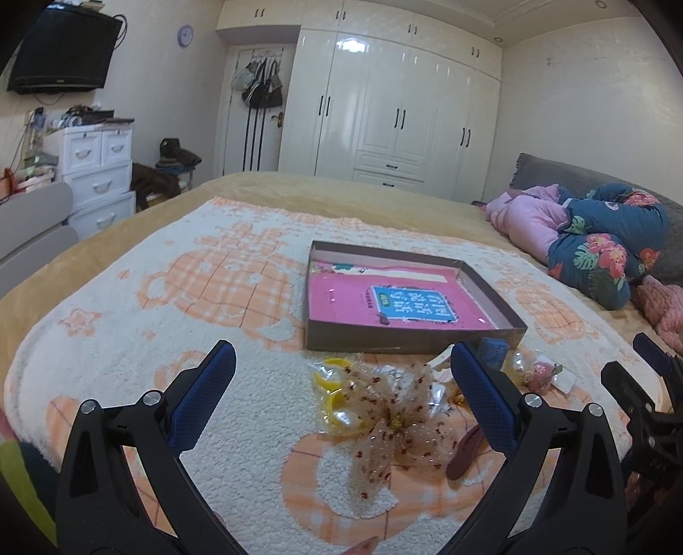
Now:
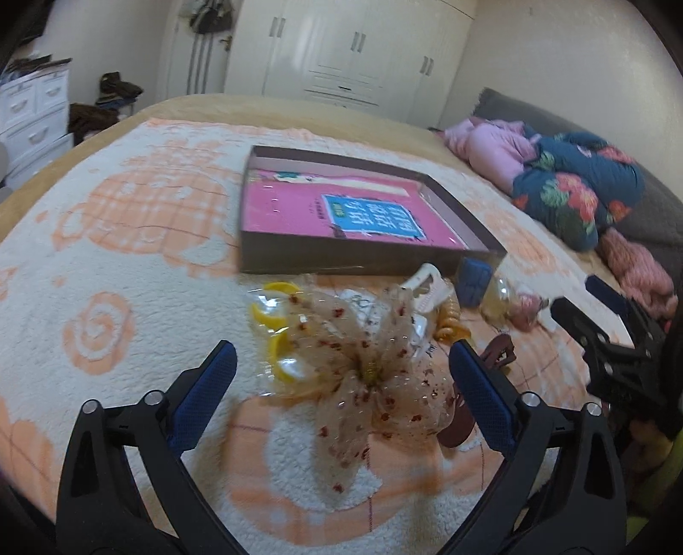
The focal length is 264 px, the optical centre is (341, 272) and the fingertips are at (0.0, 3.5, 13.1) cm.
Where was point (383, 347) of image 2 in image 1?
[406, 404]
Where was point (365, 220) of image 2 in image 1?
[406, 308]
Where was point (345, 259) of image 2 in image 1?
[388, 342]
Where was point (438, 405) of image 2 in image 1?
[444, 446]
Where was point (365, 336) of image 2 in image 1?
[394, 396]
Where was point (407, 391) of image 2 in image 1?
[422, 435]
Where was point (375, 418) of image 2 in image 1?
[397, 452]
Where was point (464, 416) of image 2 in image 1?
[464, 455]
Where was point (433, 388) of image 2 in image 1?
[442, 434]
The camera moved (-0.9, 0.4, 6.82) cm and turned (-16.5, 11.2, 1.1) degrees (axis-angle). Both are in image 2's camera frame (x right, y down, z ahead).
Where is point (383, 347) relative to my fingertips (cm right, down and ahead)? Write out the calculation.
Same point in image 1: (406, 404)
Lens distortion: too large to triangulate
Depth ≈ 12.9 cm
Right of the camera = (x − centre x) × depth / focal length = (383 − 341) × 12.9 / 264 = 2.1 cm
Down from the camera = (y − centre y) × depth / focal length = (347 − 272) × 12.9 / 264 = 3.7 cm
From the fingertips = (right, down, depth) − fingertips = (2.1, 3.7, 12.9) − (0.0, 3.5, 13.1) = (2.1, 0.2, -0.2) cm
If I closed now, would that point be between the fingertips? maybe
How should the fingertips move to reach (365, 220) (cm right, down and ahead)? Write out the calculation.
Same point in image 1: (406, 308)
Lens distortion: too large to triangulate
Depth ≈ 31.0 cm
Right of the camera = (x − centre x) × depth / focal length = (365 − 341) × 31.0 / 264 = 2.8 cm
Down from the camera = (y − centre y) × depth / focal length = (220 − 272) × 31.0 / 264 = -6.1 cm
From the fingertips = (right, down, depth) − fingertips = (2.8, -6.1, 31.0) − (0.0, 3.5, 13.1) = (2.8, -9.6, 17.9) cm
If I closed now, would that point be between the fingertips? no
